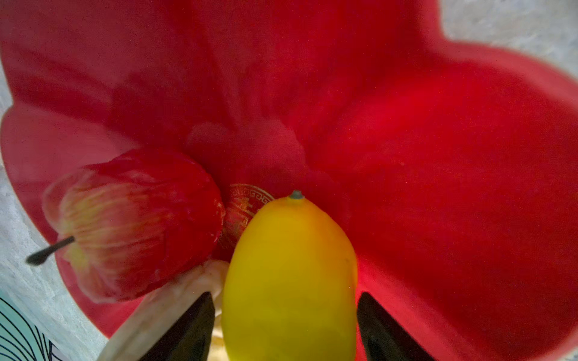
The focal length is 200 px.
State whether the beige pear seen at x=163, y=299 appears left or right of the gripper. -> left
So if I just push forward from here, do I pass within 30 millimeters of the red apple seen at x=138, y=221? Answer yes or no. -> No.
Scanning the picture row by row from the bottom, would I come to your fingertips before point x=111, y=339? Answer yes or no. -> No.
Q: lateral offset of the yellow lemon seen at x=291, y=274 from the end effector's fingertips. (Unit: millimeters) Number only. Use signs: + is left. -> -3
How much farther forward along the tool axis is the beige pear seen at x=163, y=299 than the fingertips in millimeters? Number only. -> 5
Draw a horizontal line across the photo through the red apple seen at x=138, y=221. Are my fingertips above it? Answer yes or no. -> No.
